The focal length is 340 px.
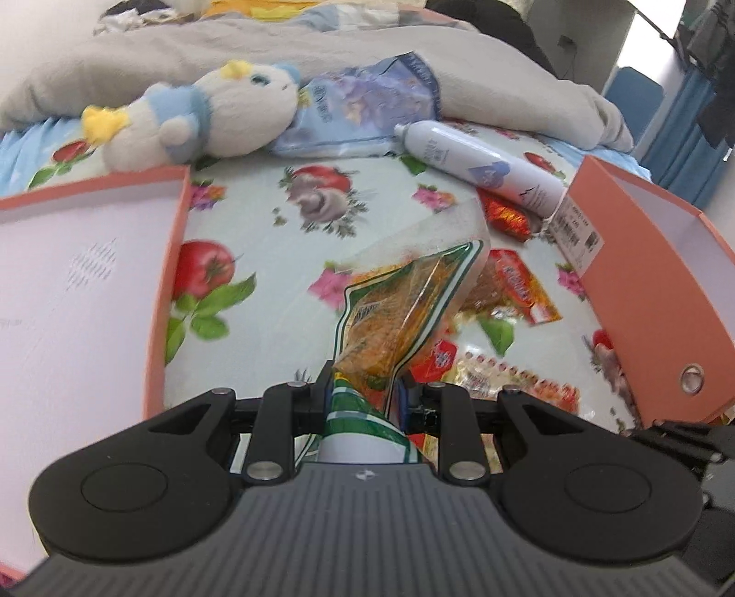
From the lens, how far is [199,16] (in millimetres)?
1210

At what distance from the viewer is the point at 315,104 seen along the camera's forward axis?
0.367 m

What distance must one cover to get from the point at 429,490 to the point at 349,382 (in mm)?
72

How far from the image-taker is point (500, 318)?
0.273 metres

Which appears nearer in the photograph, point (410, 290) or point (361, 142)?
point (410, 290)

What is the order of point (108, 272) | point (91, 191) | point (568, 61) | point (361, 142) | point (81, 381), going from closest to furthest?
point (81, 381) < point (108, 272) < point (91, 191) < point (361, 142) < point (568, 61)

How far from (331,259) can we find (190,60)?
43.5 cm

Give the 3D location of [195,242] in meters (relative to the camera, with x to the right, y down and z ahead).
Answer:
(-0.145, -0.039, 0.266)

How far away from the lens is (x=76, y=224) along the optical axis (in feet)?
0.798

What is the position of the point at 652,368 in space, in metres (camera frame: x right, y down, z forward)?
(0.251, 0.071, 0.218)

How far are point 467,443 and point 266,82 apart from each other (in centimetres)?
37.0

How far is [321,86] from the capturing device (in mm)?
372

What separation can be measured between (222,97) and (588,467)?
1.236 feet

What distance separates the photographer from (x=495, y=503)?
0.166 feet

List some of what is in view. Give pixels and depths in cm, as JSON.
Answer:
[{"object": "grey blanket", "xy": [276, 51], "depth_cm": 46.9}, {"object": "white bottle", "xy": [478, 168], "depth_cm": 38.7}, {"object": "plush toy", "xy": [202, 115], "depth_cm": 28.3}, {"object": "flat pink tray", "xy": [83, 276], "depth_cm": 21.2}, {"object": "green-and-orange snack packet", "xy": [404, 303], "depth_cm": 13.7}, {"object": "blue bag", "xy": [368, 110], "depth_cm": 40.5}]

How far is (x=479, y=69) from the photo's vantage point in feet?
2.010

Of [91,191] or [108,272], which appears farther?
[91,191]

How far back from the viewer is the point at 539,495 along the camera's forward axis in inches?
1.90
